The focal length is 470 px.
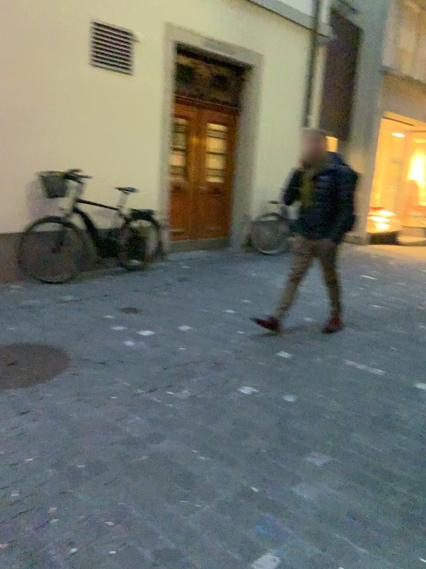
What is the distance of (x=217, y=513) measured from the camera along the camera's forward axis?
1.80m

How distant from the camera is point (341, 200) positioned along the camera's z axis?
384 cm

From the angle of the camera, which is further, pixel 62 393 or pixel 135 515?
pixel 62 393

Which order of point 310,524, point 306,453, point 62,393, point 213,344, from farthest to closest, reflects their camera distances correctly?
point 213,344
point 62,393
point 306,453
point 310,524

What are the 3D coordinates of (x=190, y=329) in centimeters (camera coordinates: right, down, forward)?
(-18, 42, 394)

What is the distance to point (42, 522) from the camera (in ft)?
5.71

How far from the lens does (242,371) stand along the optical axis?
315cm

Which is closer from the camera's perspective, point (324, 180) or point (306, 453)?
point (306, 453)

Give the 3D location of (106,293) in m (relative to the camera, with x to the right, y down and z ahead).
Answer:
(-1.07, 0.15, 4.78)

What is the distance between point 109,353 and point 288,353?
131 cm

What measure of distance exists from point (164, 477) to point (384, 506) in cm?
89

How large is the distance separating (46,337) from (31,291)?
1.28 meters

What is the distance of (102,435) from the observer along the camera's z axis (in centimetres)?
232

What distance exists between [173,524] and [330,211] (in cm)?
276

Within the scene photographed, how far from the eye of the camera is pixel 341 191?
3799 millimetres

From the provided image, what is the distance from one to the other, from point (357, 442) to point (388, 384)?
0.82 m

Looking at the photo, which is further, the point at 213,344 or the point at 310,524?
the point at 213,344

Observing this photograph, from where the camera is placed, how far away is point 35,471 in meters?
2.04

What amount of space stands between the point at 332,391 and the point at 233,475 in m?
1.09

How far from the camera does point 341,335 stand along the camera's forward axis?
3.95m

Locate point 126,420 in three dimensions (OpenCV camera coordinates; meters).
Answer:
(-0.45, 0.74, 2.47)

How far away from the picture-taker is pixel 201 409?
2.61 meters

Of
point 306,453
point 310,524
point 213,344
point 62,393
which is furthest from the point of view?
point 213,344
